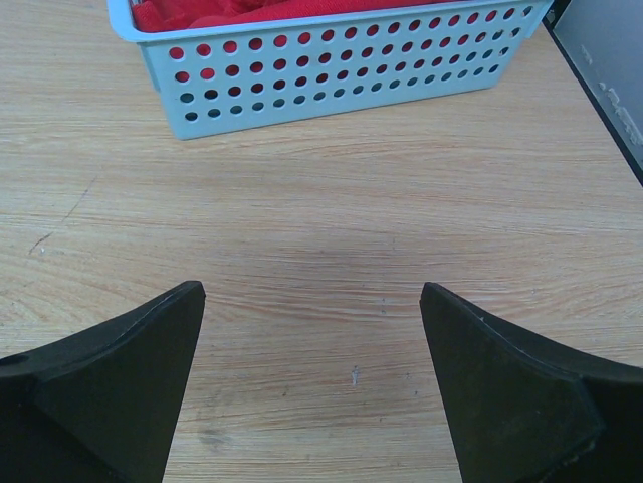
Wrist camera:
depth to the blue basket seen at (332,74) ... 26 centimeters
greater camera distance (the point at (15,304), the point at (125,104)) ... the point at (125,104)
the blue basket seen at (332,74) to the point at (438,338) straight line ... 20 centimeters
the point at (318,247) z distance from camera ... 24 centimeters
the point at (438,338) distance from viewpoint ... 13 centimeters
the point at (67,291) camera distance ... 21 centimeters
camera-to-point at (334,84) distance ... 27 centimeters
